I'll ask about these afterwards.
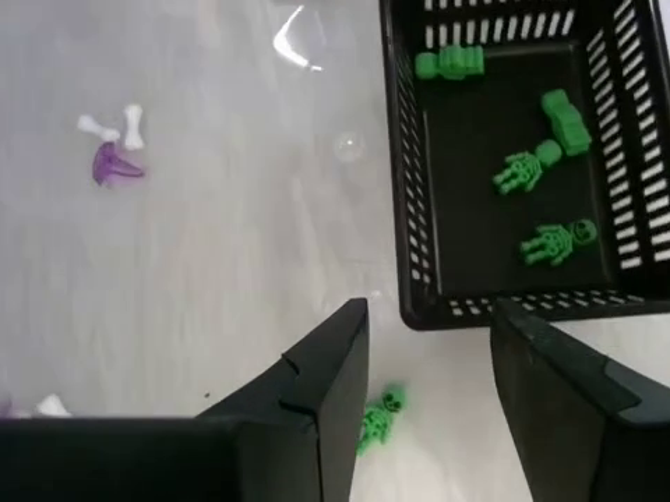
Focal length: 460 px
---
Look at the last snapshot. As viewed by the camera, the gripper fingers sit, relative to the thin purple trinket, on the right.
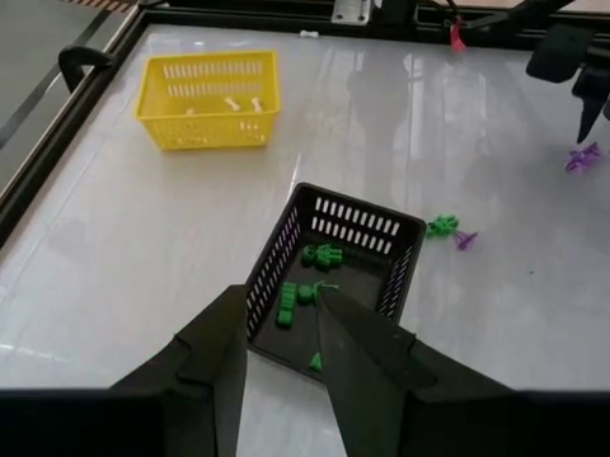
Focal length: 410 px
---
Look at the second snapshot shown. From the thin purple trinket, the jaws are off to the left as seen in the photo.
